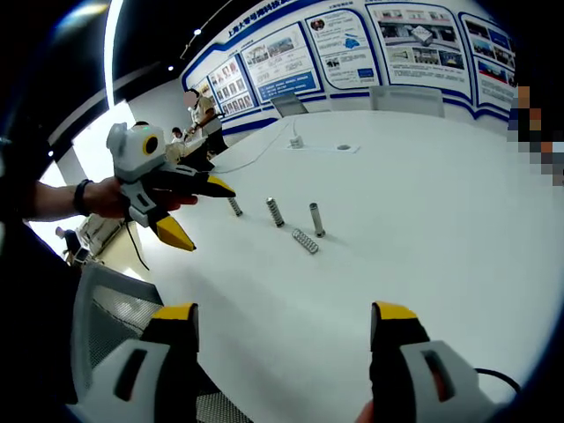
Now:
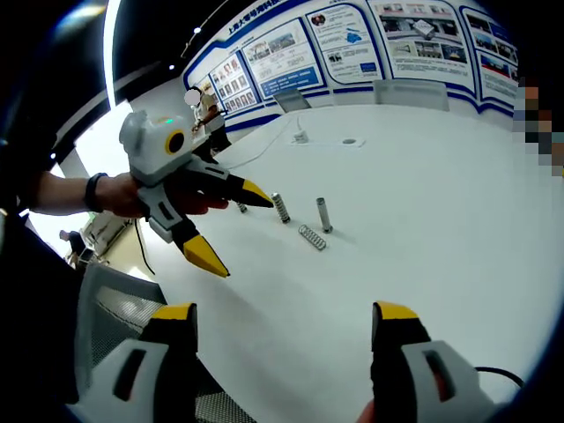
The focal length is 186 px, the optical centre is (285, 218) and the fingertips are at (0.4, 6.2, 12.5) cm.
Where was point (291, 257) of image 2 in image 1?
[284, 261]
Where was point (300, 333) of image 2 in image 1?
[296, 334]
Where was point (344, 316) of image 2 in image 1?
[338, 318]
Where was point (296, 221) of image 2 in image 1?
[290, 225]
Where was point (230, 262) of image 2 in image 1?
[222, 262]
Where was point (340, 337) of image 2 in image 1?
[336, 338]
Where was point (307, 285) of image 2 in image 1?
[300, 288]
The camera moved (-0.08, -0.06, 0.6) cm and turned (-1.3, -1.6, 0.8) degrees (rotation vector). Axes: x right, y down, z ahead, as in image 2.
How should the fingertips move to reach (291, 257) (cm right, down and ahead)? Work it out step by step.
Same point in image 1: (284, 261)
Lens distortion: small
With the camera's turn undone = (284, 261) rotated by (1.3, 1.6, -0.8) degrees = (290, 257)
Parallax in x = 290 - 291 = -1 px, too small to triangulate
Estimated depth ≈ 25.9 cm
Right of the camera = (x - centre x) · depth / focal length = (291 - 285) · 25.9 / 186 = 0.8 cm
Down from the camera = (y - centre y) · depth / focal length = (257 - 218) · 25.9 / 186 = 5.4 cm
Offset = (right, down, depth) - fingertips = (0.8, 5.4, 25.9) - (0.4, 6.2, 12.5) = (0.4, -0.8, 13.4) cm
Between the fingers? no
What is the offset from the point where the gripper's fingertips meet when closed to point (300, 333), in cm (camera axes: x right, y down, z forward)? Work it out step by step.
Same point in image 1: (296, 334)
Lens distortion: too large to triangulate
Estimated depth ≈ 17.4 cm
Right of the camera ≈ 1.7 cm
Down from the camera ≈ 12.5 cm
Offset = (right, down, depth) - fingertips = (1.7, 12.5, 17.4) - (0.4, 6.2, 12.5) = (1.3, 6.3, 4.9) cm
Between the fingers? no
